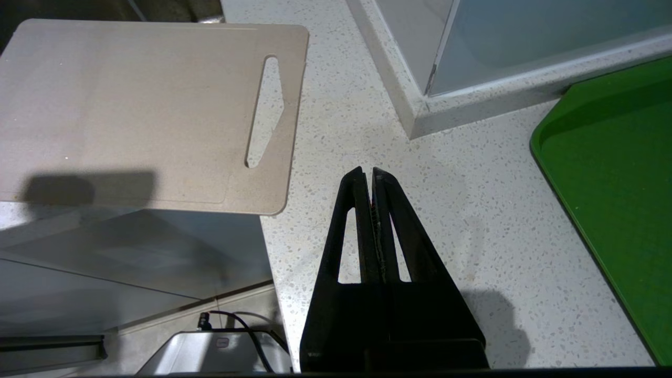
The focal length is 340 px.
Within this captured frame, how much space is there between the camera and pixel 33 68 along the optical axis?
40.9 cm

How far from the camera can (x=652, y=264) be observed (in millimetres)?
305

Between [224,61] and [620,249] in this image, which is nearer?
[620,249]

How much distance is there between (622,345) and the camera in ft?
0.932

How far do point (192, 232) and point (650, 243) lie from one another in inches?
21.49

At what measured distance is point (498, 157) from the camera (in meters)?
0.356

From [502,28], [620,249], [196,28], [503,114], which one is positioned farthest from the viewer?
[196,28]

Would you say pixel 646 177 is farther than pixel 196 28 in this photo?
No

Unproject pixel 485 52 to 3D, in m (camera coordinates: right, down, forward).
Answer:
(0.130, -0.119, 0.287)

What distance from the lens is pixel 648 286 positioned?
0.978ft

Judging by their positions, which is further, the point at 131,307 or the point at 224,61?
the point at 131,307

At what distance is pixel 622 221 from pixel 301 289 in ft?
1.054

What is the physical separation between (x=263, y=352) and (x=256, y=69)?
73.3cm

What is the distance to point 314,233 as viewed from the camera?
327 millimetres

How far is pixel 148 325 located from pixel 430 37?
1295mm

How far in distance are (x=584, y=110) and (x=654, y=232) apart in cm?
13.9

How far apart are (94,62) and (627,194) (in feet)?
2.052

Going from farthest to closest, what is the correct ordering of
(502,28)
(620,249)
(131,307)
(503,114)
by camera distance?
(131,307), (503,114), (620,249), (502,28)

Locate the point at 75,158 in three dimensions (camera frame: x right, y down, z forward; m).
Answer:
(-0.284, -0.035, 0.361)

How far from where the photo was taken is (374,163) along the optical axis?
356 mm

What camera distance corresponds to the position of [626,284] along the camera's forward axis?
0.982 ft

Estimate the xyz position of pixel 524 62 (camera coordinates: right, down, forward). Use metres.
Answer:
(0.183, -0.124, 0.320)

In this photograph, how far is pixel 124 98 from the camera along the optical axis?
15.35 inches
